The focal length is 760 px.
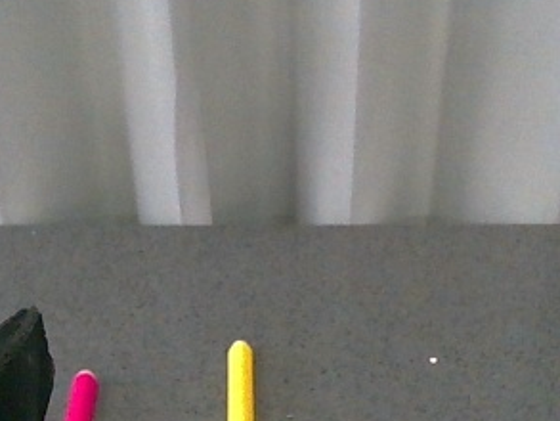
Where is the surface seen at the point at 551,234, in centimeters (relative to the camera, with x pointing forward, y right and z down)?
(64.6, 23.0, 2.0)

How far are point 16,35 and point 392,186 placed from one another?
1.077ft

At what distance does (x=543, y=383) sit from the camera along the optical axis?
0.49 metres

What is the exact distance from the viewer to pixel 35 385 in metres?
0.10

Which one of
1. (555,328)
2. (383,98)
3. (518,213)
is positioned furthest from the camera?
(518,213)

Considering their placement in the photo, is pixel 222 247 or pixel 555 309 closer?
pixel 555 309

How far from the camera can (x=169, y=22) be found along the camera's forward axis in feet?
1.79

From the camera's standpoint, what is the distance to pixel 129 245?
638mm

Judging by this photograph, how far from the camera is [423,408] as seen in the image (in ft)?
1.54

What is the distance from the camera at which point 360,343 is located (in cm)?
52.4

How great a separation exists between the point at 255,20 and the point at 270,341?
0.792ft

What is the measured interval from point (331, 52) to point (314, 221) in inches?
6.22

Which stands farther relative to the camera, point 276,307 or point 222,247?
point 222,247

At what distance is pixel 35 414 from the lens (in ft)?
0.32

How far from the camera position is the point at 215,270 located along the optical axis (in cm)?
60.6

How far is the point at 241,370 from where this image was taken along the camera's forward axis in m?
0.48

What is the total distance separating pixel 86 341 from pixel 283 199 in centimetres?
21.9

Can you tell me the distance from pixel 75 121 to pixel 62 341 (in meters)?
0.20

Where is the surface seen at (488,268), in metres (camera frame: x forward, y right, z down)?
(0.600, 0.164, 0.045)

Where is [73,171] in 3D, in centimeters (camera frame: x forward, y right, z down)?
(66.9, -18.1, -3.5)

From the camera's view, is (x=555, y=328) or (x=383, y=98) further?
(x=383, y=98)

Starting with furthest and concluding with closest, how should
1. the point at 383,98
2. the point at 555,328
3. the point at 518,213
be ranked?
the point at 518,213 > the point at 383,98 > the point at 555,328

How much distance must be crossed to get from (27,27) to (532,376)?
444 millimetres
